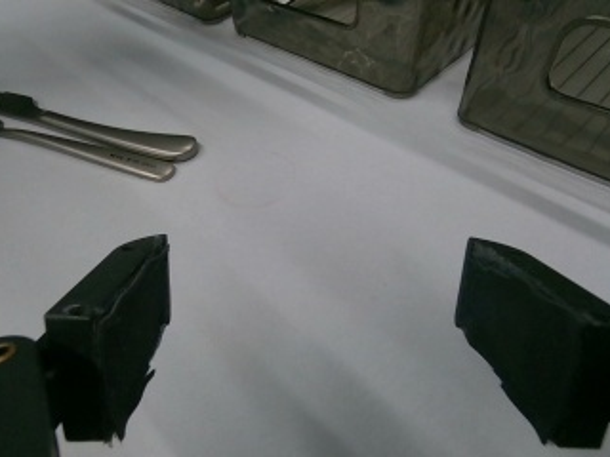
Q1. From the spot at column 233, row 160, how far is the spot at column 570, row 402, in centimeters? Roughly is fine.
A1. 17 centimeters

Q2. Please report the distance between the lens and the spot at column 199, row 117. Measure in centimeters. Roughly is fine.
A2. 23 centimeters

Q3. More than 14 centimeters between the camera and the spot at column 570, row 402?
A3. no

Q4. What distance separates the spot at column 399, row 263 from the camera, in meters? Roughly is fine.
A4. 0.16 meters

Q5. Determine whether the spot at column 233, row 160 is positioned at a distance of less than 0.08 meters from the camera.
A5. no

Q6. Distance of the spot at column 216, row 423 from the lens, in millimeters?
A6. 130 millimeters

